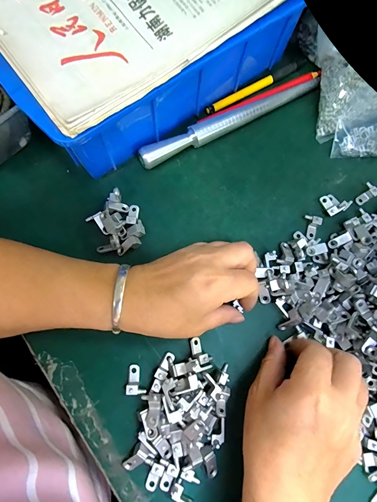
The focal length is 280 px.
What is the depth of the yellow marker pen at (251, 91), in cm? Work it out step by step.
Edge pixels: (205, 113), (297, 65)
Actual span parallel to the image plane ≈ 12.0 cm
Apparent span = sqrt((297 - 205)^2 + (113 - 65)^2) = 104 px
Depth = focal length * actual span / apparent span = 280 * 12.0 / 104 = 32.3 cm
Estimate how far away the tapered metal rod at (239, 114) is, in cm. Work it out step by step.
Edge pixels: (140, 161), (320, 77)
Actual span parallel to the image plane ≈ 21.9 cm
Apparent span = sqrt((320 - 140)^2 + (161 - 77)^2) = 199 px
Depth = focal length * actual span / apparent span = 280 * 21.9 / 199 = 30.8 cm
